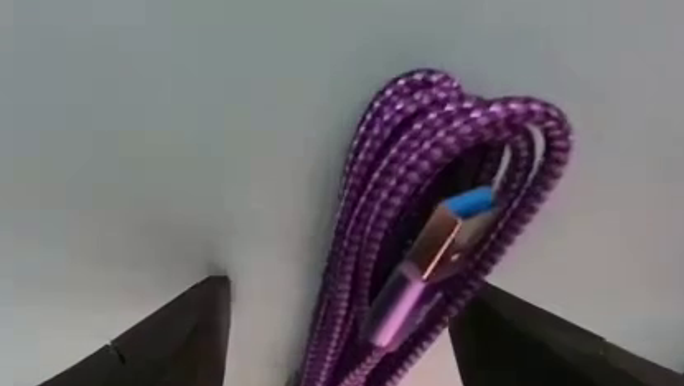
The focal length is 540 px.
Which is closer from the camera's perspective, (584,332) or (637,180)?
(584,332)

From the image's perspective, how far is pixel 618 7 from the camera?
0.08 m

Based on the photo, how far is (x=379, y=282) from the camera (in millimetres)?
98

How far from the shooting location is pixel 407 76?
0.279 feet

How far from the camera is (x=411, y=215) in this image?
93 mm

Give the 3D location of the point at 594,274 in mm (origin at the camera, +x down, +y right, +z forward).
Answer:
(17, 53, 117)

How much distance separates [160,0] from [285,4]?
0.71 inches

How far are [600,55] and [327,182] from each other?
4.8 centimetres

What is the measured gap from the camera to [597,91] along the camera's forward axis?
91mm

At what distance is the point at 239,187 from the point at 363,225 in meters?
0.02

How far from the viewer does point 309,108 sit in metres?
0.09

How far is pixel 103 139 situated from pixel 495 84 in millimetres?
65

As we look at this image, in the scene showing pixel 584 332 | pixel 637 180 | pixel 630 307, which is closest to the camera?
pixel 584 332

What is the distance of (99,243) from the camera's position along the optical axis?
0.335 ft

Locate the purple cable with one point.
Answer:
(411, 276)

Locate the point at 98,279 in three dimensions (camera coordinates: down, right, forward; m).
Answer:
(0.018, -0.051, 0.108)

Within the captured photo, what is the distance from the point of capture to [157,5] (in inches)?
3.01

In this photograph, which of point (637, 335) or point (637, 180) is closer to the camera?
point (637, 180)
